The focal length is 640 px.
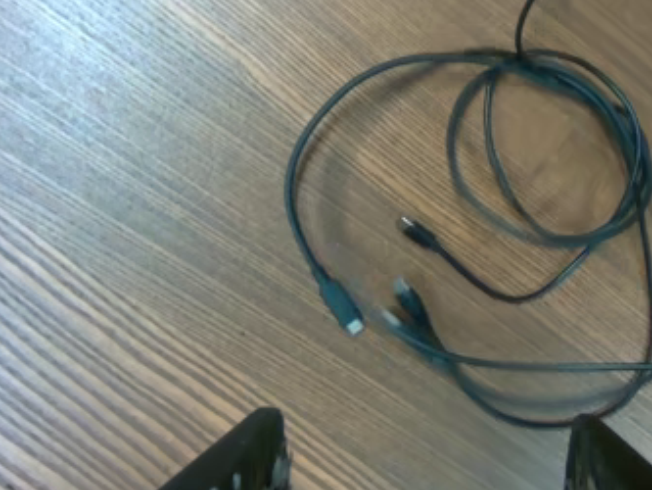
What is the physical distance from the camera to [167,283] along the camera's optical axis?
0.34 metres

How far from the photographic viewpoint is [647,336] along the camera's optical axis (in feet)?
1.17

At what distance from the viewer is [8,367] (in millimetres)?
330

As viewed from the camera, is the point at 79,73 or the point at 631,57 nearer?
the point at 79,73

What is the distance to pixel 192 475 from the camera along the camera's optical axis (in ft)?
0.25

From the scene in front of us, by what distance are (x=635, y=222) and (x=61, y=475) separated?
333mm

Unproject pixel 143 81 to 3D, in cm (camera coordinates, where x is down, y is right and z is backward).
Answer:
(-8.2, -8.9, -33.3)

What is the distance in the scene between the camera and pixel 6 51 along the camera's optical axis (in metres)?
0.33

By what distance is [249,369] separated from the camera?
1.110 ft

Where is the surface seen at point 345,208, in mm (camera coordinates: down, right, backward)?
(-19, 12, -341)

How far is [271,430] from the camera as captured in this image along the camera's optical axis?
0.09m

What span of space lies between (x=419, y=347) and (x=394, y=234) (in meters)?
0.06

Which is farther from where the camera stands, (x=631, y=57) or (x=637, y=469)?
(x=631, y=57)

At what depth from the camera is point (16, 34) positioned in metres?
0.33

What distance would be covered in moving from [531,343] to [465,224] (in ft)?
0.26

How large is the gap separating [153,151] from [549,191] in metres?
0.21

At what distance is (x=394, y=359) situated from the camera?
344mm

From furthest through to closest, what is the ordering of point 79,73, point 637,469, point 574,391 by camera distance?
point 574,391 → point 79,73 → point 637,469

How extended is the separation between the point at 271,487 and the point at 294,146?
0.26 m

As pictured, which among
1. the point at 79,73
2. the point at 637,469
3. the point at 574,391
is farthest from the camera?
the point at 574,391

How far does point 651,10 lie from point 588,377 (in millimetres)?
225

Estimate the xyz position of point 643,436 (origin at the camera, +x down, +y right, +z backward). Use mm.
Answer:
(115, 188, -356)
